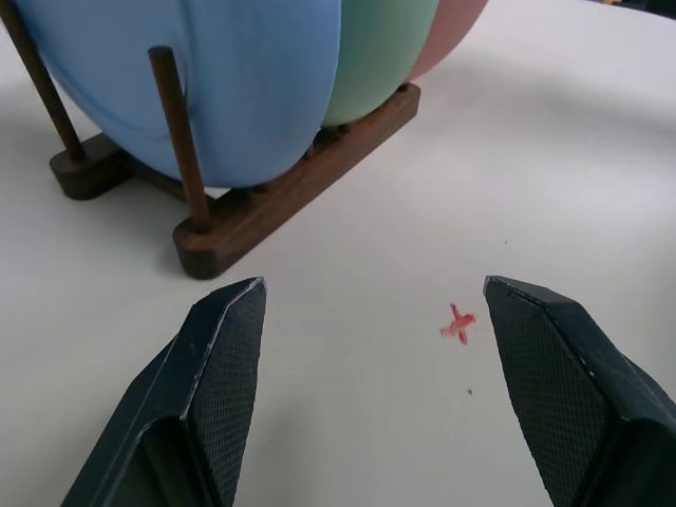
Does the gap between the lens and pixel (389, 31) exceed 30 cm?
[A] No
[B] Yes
A
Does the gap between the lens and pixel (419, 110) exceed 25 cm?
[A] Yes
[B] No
A
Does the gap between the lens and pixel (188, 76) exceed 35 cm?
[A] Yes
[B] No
B
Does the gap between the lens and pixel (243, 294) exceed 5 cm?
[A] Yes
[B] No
A
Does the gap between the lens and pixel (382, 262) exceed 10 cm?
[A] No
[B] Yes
B
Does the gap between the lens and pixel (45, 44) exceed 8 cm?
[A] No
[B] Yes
B
